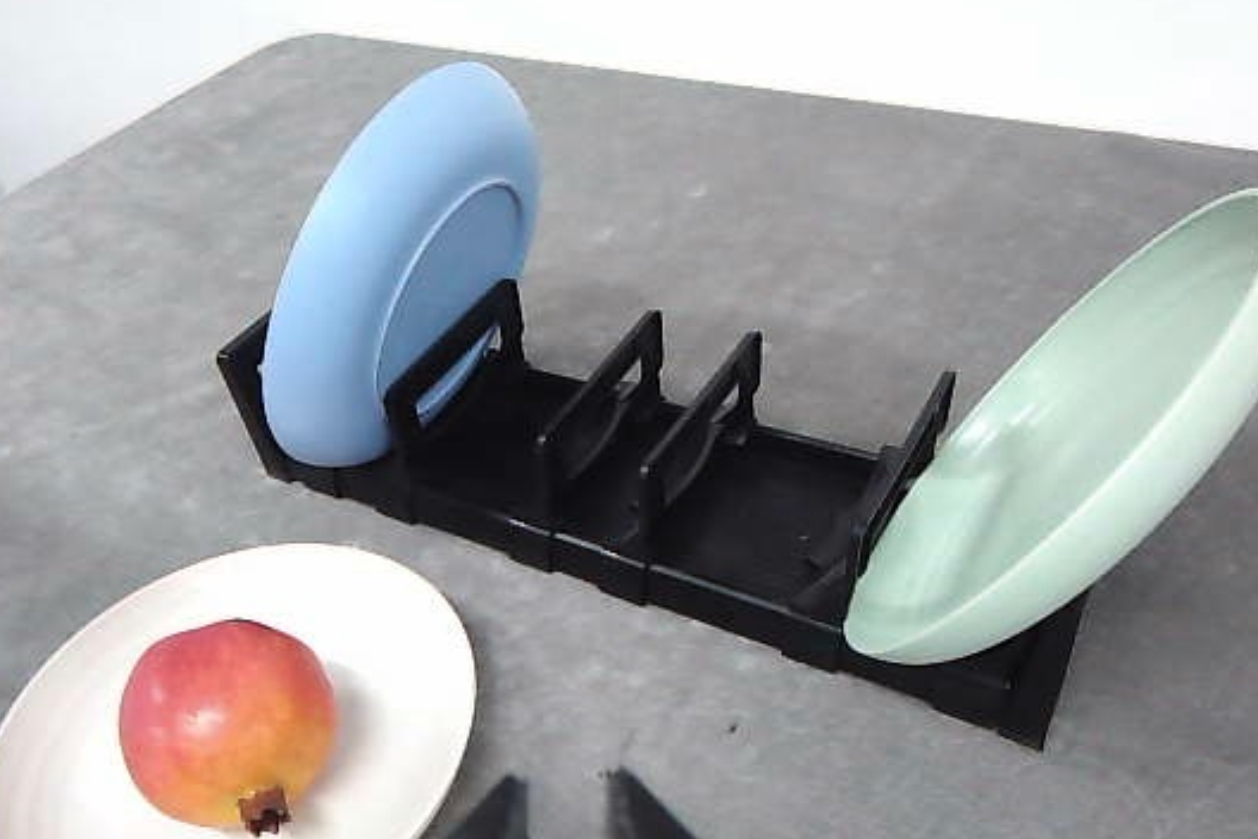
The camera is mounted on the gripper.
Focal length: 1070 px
Which side edge of the image, left or right, would the pomegranate reach first if pushed sideways along the shortest route out?
(A) right
(B) left
B
After flipping this image so top swaps with bottom, is the plate @ (389, 675) on the left or right?
(A) left
(B) right
A
Suppose the image is mirrored so that its left and right trade places. Is the plate @ (389, 675) then on the right or left side?
(A) left
(B) right
B
